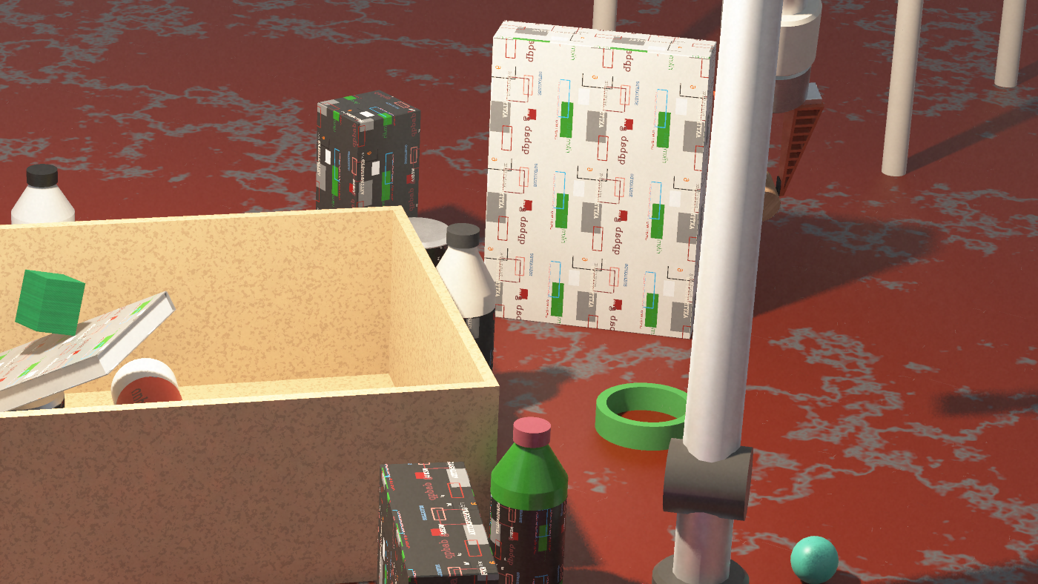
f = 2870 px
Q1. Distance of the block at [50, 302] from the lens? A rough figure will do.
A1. 246 cm.

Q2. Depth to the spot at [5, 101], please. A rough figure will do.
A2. 339 cm.

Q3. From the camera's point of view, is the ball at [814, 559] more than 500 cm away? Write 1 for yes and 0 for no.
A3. 0

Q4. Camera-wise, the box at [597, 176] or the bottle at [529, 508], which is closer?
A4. The bottle.

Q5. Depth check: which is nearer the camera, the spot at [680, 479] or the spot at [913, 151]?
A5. The spot at [680, 479].

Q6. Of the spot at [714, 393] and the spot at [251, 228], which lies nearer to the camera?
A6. The spot at [714, 393].

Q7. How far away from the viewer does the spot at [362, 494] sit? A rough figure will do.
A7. 232 cm.

